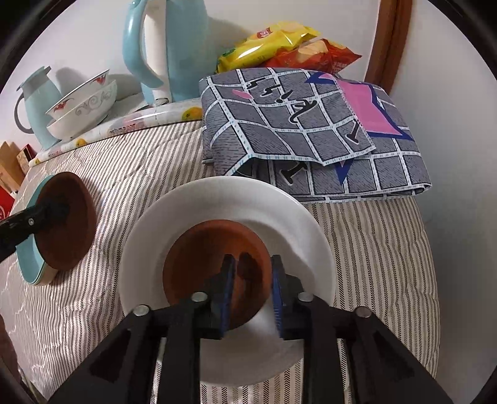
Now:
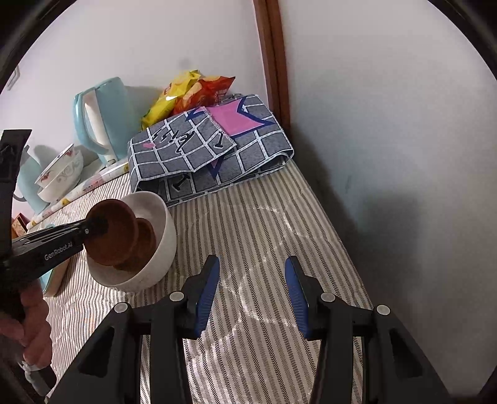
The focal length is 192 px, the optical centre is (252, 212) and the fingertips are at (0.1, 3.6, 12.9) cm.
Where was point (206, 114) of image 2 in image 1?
[337, 86]
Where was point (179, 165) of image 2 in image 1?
[301, 146]
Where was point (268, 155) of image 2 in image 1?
[411, 182]
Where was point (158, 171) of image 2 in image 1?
[279, 147]
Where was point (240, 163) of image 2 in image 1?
[375, 175]
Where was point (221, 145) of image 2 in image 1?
[355, 139]
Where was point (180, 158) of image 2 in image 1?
[298, 132]
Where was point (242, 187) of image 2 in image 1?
[370, 207]
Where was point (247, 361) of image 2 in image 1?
out of view
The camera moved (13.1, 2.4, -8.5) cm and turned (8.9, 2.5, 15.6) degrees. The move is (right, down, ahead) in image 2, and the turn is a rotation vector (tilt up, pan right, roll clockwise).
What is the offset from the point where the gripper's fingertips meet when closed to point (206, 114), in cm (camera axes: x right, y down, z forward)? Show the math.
Same point in image 1: (337, 86)
Lens distortion: too large to triangulate
Depth by eye ≈ 28.9 cm
Right of the camera ≈ -7.8 cm
Down from the camera ≈ -16.6 cm
Offset = (right, down, depth) - fingertips = (-7.8, -16.6, 28.9) - (0.1, 3.6, 12.9) = (-7.9, -20.2, 16.0) cm
Is that point where the fingertips would close? no
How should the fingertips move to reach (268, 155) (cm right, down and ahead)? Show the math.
Same point in image 1: (411, 182)
Lens distortion: too large to triangulate
Depth by eye ≈ 25.2 cm
Right of the camera = (x - centre x) · depth / focal length = (268 - 252) · 25.2 / 192 = 2.1 cm
Down from the camera = (y - centre y) · depth / focal length = (155 - 212) · 25.2 / 192 = -7.5 cm
Offset = (right, down, depth) - fingertips = (2.1, -7.5, 25.2) - (0.1, 3.6, 12.9) = (2.0, -11.1, 12.3) cm
Is that point where the fingertips would close? no
